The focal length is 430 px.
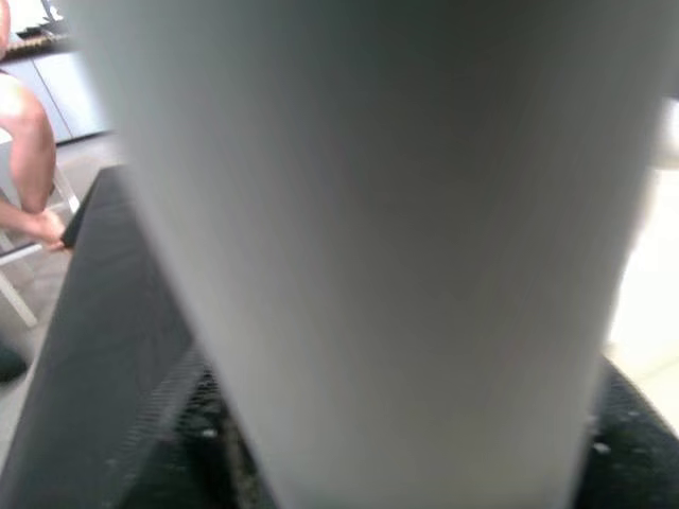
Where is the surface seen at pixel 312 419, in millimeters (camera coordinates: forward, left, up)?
(58, 4, -23)

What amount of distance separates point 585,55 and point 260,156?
3.2cm

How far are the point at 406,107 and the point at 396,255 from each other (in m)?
0.015

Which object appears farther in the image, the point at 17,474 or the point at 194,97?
the point at 17,474

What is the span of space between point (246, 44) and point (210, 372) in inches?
1.84

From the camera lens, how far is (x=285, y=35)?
0.037 meters

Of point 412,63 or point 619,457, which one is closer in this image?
point 412,63

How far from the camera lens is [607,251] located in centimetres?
5.1

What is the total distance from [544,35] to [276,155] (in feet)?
0.087

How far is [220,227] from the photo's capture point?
0.048 metres

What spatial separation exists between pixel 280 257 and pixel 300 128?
0.015m

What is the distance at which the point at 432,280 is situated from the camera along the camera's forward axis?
47mm

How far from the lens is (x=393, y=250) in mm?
46

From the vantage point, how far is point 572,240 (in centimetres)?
4.8

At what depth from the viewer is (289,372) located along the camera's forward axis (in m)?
0.056

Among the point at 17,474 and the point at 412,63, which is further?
the point at 17,474

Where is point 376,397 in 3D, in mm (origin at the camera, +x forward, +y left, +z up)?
(57, -5, -19)

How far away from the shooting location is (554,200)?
0.147 feet

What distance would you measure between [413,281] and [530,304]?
0.015 m

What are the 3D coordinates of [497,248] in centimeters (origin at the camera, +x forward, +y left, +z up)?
(4.6, -1.7, 0.0)

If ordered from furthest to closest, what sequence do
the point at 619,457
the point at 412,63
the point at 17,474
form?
the point at 17,474 → the point at 619,457 → the point at 412,63

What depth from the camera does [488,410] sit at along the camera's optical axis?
0.189 ft

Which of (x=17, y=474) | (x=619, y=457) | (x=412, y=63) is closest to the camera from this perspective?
(x=412, y=63)
